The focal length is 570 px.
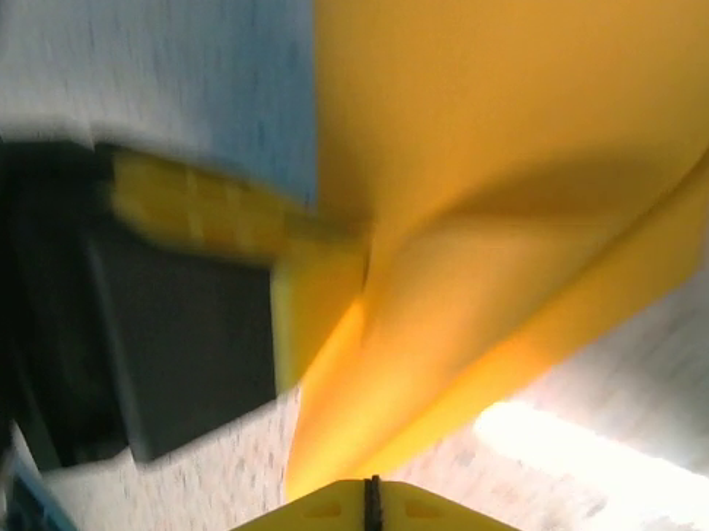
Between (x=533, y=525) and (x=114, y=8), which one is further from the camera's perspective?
(x=114, y=8)

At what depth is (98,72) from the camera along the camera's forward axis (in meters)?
0.262

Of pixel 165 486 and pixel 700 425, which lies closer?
pixel 700 425

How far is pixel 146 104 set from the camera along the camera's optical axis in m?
0.232

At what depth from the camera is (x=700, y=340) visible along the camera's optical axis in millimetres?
96

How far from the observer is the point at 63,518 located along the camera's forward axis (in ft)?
1.311

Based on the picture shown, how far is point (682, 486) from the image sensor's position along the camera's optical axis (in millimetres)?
100

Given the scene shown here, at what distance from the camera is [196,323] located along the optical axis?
0.370 ft

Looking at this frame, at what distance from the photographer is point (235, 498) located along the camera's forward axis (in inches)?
8.56

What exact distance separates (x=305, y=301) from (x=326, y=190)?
0.156 feet

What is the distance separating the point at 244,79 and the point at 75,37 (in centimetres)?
14.3

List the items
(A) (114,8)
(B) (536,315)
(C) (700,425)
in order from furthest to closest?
(A) (114,8) → (B) (536,315) → (C) (700,425)

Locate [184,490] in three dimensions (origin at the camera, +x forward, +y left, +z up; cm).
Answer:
(25.0, 7.6, -10.1)

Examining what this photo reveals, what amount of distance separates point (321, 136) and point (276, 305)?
6.2 cm

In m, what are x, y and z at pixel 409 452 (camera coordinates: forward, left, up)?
(0.148, -0.014, -0.049)

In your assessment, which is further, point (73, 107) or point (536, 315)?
point (73, 107)

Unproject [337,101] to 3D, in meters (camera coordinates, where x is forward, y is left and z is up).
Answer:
(0.154, 0.004, 0.043)

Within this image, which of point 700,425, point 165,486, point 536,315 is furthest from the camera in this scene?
point 165,486

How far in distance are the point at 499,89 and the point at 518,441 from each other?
76 millimetres

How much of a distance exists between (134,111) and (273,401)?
0.162 metres

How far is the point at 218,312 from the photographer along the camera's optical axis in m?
0.114

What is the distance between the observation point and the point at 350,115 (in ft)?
0.496
